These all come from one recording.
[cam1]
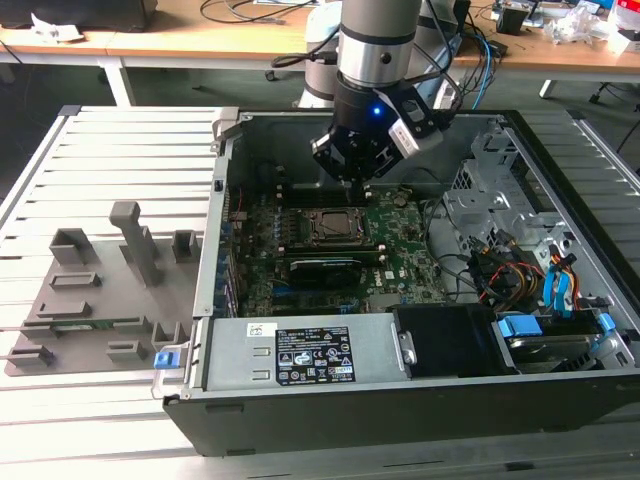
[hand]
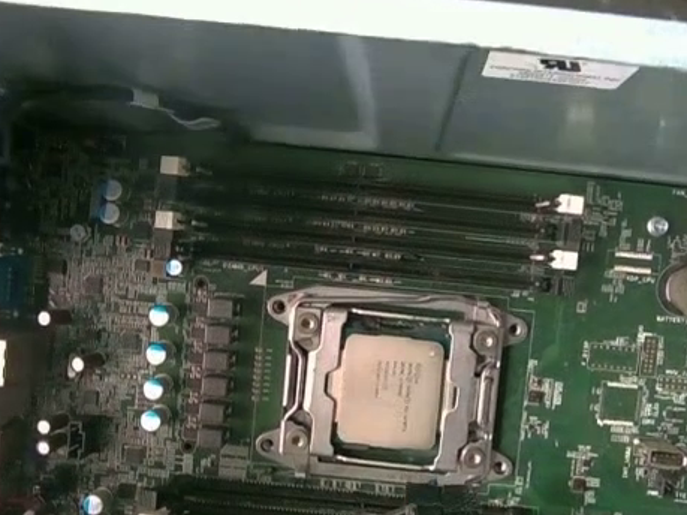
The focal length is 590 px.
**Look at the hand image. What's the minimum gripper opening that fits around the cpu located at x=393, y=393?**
0.043 m.

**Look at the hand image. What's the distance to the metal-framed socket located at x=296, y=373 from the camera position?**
0.235 m.

